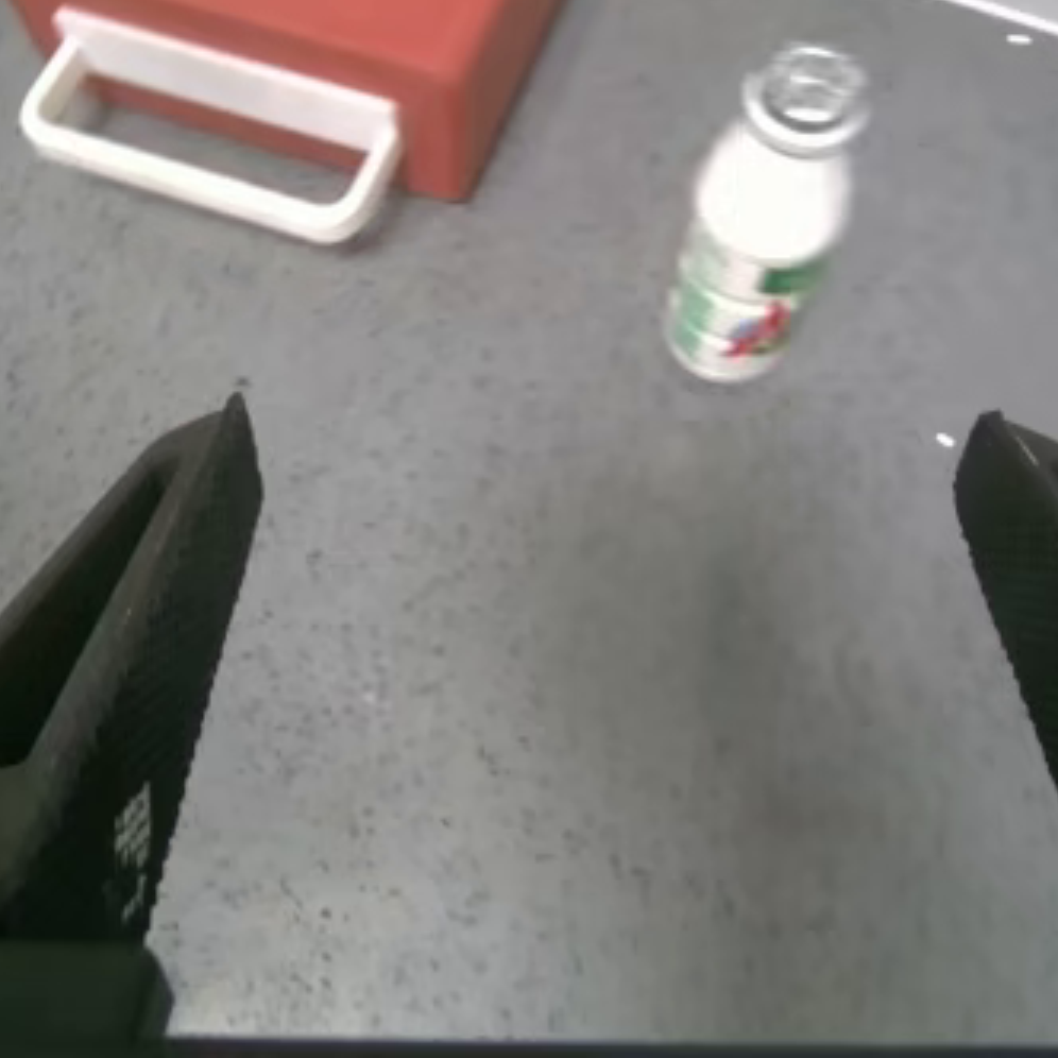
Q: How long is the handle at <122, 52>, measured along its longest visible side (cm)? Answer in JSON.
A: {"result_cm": 15.2}
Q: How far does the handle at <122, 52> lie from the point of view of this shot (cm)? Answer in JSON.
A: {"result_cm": 41.9}
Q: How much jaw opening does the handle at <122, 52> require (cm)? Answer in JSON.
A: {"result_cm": 6.0}
